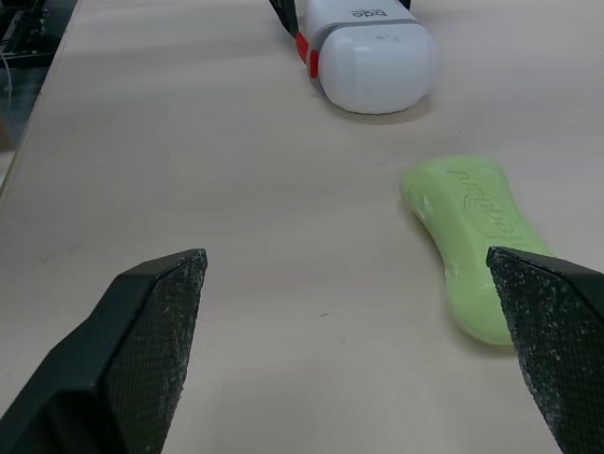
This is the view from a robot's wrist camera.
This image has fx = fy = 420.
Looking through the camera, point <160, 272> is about 3.0 in away.
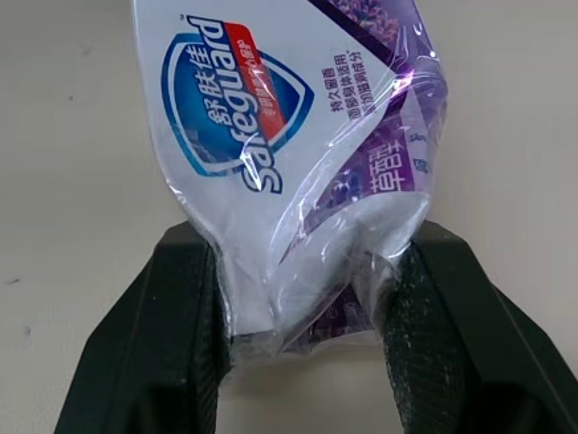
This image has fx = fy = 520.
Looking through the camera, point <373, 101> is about 3.6 in away.
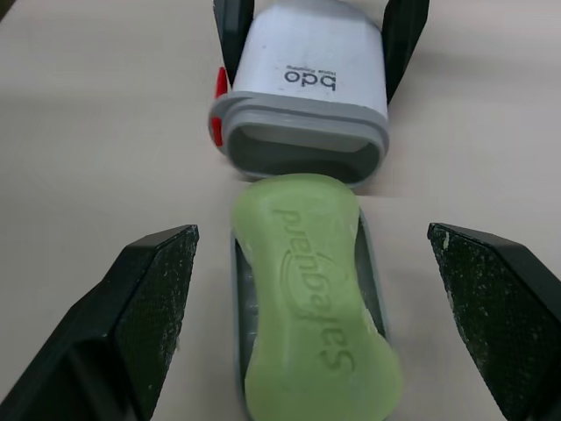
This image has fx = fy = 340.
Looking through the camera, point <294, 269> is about 4.1 in away.
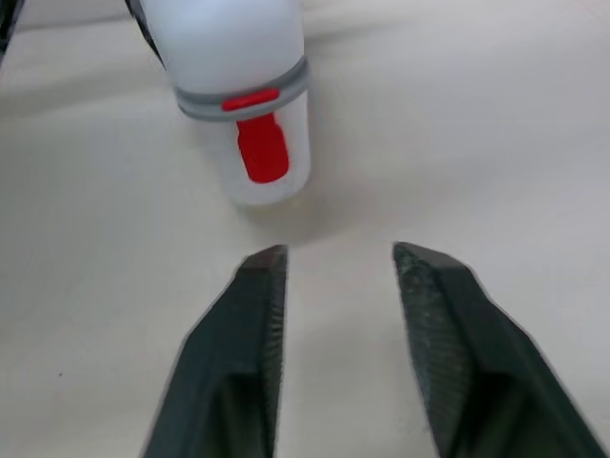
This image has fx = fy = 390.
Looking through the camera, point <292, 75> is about 5.0 in away.
